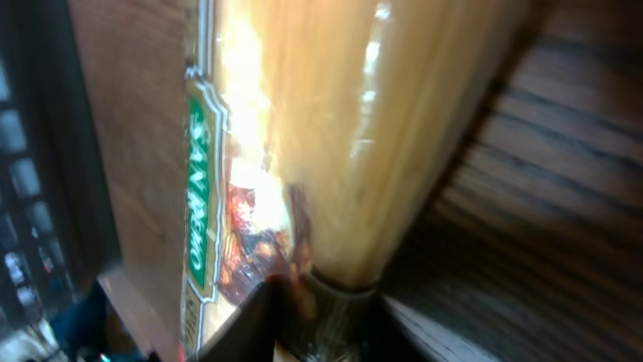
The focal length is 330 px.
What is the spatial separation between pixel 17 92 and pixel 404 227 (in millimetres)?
283

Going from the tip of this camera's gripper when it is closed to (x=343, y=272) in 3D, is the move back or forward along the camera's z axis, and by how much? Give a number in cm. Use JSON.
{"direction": "back", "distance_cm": 2.7}

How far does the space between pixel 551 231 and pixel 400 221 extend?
3.0 cm

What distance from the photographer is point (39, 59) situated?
0.752 ft

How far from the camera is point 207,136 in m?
0.086

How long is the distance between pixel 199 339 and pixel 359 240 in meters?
0.095

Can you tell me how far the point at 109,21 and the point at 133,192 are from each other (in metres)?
0.111

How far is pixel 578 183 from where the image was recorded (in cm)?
6.1

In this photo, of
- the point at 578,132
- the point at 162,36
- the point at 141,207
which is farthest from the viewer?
the point at 141,207

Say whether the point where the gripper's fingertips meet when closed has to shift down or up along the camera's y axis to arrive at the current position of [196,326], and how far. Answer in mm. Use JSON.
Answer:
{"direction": "down", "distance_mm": 22}

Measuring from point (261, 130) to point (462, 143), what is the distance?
0.045 meters

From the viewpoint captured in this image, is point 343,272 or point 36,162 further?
point 36,162

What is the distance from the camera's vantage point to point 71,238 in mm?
286

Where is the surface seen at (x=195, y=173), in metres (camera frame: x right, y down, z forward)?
(-0.037, -0.002, 0.097)

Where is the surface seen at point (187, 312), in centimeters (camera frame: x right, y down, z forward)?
(-5.3, 5.3, 13.0)

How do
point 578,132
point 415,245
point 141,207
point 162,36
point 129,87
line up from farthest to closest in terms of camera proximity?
point 141,207 → point 129,87 → point 162,36 → point 415,245 → point 578,132

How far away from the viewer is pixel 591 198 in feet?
0.197

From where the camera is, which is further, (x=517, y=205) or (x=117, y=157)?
(x=117, y=157)

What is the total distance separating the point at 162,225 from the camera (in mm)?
212

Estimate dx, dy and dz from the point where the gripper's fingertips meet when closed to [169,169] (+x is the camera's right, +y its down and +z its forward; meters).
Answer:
(-0.083, -0.041, 0.087)

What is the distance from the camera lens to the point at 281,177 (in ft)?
0.233

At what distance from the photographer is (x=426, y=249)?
8.6 cm

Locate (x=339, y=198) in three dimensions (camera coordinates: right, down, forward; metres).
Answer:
(0.004, 0.004, 0.063)

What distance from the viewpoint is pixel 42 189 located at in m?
0.255

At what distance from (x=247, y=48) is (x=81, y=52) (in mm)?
235

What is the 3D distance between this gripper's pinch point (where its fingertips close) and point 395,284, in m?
0.023

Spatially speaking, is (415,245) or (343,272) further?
(415,245)
